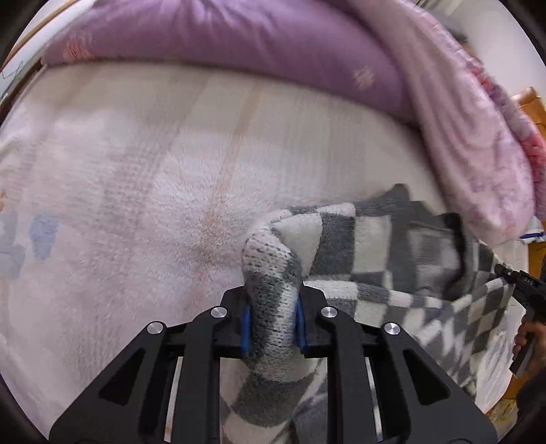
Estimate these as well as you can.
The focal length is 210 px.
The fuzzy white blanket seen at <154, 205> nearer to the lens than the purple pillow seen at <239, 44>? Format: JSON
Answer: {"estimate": true}
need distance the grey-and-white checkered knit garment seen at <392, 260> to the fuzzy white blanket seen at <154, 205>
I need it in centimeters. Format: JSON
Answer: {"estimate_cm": 21.7}
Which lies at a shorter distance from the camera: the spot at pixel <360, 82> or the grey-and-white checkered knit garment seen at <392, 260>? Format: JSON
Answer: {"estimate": "grey-and-white checkered knit garment seen at <392, 260>"}
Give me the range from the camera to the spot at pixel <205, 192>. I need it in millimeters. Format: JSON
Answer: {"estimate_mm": 164}
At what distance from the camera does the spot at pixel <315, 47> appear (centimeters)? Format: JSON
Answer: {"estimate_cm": 18.0}
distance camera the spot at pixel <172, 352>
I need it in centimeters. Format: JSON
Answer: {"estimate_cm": 6.2}
